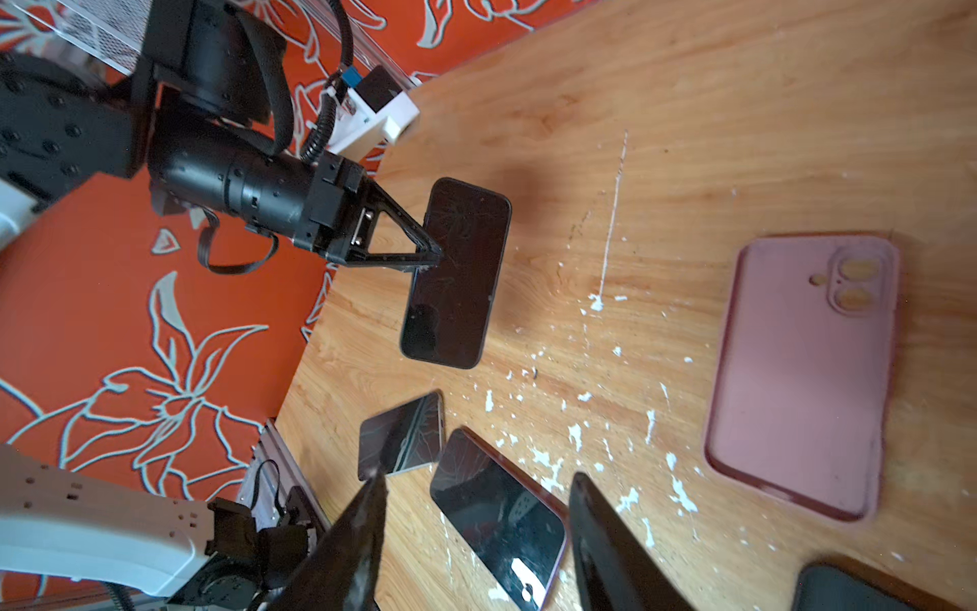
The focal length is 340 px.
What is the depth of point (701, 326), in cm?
24.8
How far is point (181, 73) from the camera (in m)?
0.214
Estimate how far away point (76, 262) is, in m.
0.494
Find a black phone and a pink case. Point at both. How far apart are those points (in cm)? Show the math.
Black phone: pixel (402, 438), depth ≈ 40.4 cm
Pink case: pixel (805, 353), depth ≈ 20.7 cm
Gap in the image plane ≈ 31.4 cm
Depth gap = 40.4 - 20.7 = 19.7 cm
Total distance = sqrt(gap in the image plane^2 + depth gap^2) = sqrt(31.4^2 + 19.7^2) = 37.1 cm
